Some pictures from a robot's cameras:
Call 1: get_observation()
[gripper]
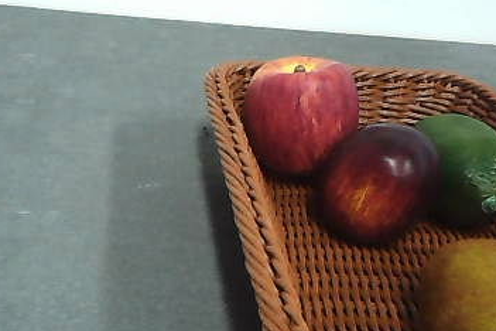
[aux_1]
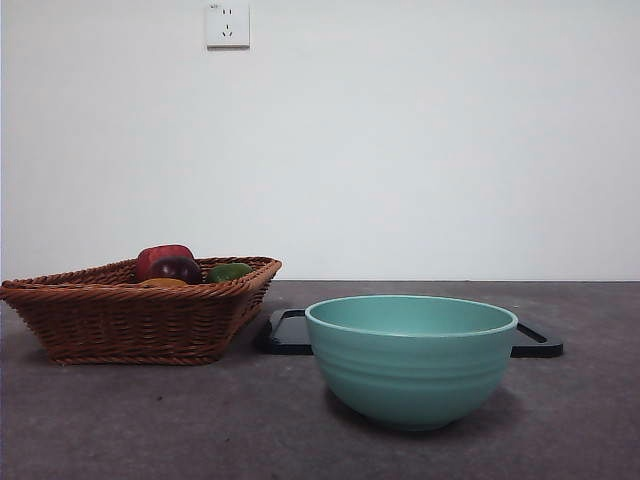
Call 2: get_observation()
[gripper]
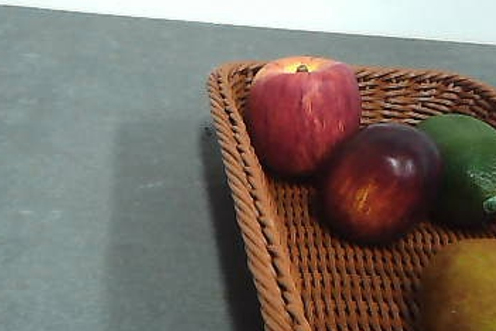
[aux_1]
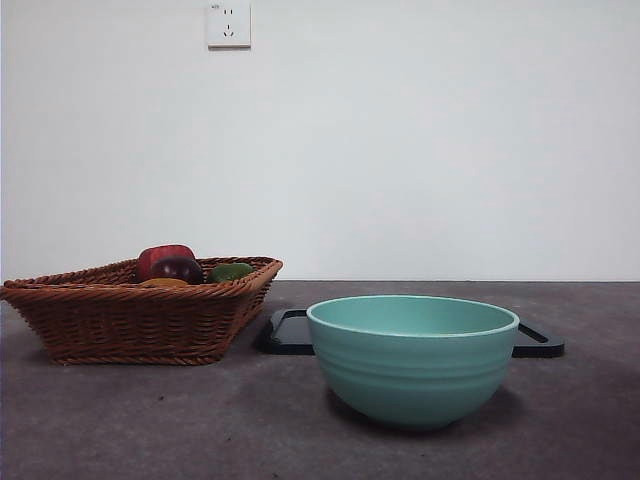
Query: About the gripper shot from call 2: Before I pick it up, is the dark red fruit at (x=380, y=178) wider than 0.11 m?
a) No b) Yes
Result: a
